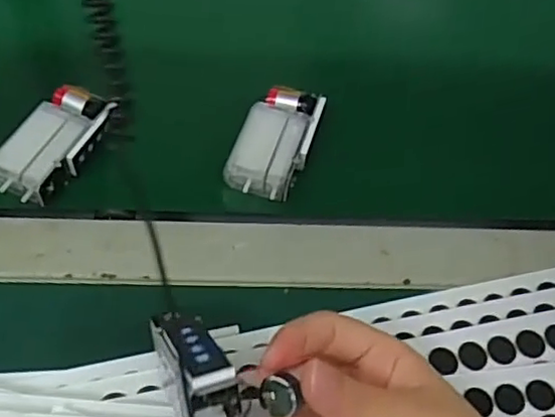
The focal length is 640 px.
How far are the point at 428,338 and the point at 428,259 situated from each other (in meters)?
0.052

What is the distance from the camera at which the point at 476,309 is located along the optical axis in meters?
0.354

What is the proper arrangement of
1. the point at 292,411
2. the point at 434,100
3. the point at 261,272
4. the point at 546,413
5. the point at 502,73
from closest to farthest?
the point at 292,411
the point at 546,413
the point at 261,272
the point at 502,73
the point at 434,100

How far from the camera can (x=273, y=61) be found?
86.6 centimetres

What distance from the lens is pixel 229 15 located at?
33.41 inches

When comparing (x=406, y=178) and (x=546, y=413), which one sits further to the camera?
(x=406, y=178)

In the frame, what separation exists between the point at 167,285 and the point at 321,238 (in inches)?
3.63

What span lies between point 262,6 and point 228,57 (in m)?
0.081

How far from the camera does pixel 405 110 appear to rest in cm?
82.5

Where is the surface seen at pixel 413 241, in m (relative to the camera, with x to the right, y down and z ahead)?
(0.079, 0.019, 0.377)

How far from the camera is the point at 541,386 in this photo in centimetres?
32.9

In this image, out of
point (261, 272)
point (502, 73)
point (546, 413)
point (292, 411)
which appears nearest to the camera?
point (292, 411)

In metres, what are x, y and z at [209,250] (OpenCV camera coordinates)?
(-0.039, 0.024, 0.365)

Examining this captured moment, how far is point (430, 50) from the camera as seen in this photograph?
0.790 metres

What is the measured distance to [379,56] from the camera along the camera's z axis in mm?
823

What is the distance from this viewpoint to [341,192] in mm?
857

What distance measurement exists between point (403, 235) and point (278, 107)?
110mm

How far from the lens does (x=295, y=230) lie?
374mm

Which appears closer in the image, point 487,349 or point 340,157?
point 487,349

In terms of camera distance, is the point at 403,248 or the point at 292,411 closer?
the point at 292,411

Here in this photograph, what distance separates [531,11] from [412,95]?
169mm

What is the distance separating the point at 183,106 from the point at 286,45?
16.3 centimetres

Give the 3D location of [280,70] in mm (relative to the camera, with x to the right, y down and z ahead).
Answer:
(3, -188, 870)
